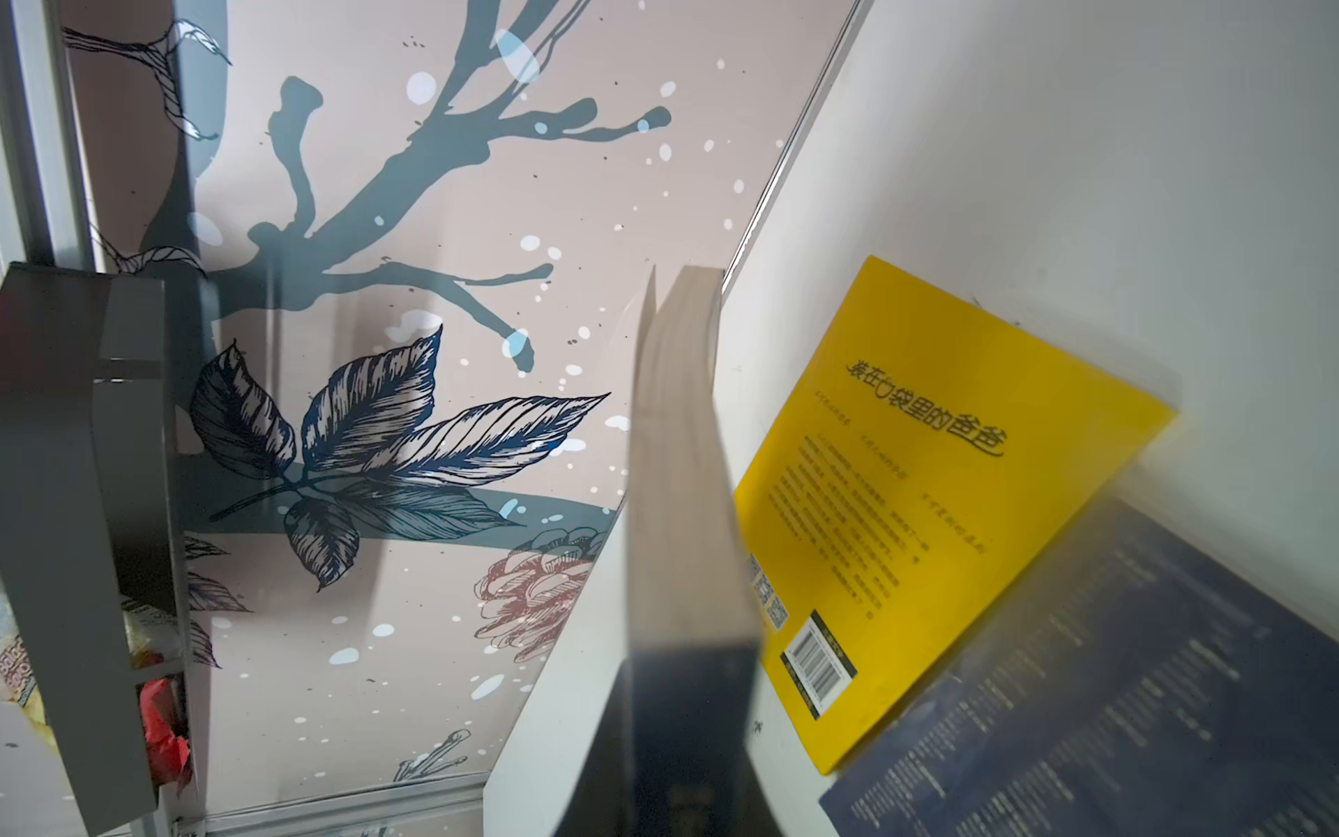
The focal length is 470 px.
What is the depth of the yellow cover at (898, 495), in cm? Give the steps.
True size ~ 13.7 cm
Edge pixels: (792, 392), (999, 593)
Size in the image = sqrt((999 - 792)**2 + (593 - 392)**2) = 289 px
Distance = focal length * true size / size in the image = 470 * 13.7 / 289 = 22.3 cm
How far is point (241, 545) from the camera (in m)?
0.46
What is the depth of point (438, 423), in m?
0.45
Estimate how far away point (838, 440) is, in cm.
25.4
